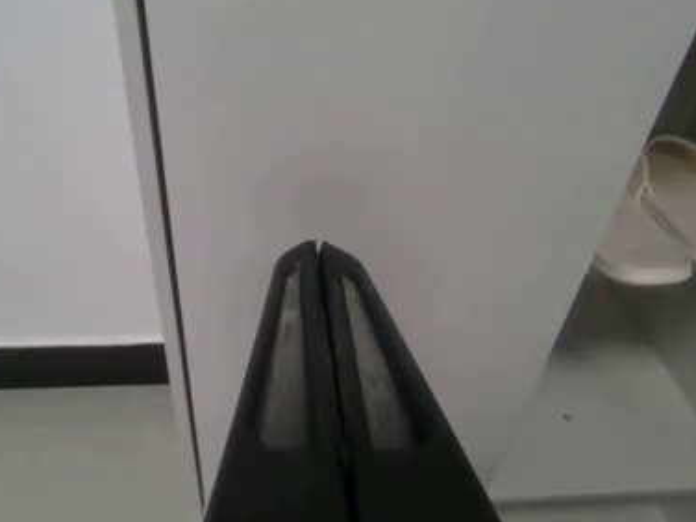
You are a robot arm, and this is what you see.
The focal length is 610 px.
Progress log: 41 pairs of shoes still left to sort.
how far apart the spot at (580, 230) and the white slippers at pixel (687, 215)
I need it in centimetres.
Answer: 19.0 cm
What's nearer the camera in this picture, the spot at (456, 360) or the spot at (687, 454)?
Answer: The spot at (456, 360)
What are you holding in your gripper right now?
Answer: Nothing
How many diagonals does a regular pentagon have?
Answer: Five
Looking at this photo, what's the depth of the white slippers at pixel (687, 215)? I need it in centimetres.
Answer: 46.6 cm
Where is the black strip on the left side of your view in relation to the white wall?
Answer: The black strip runs along the bottom of the white wall, just above the floor.
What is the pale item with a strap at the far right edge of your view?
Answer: A slipper or sandal
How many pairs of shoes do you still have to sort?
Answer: There are 41 pairs of shoes left to sort.
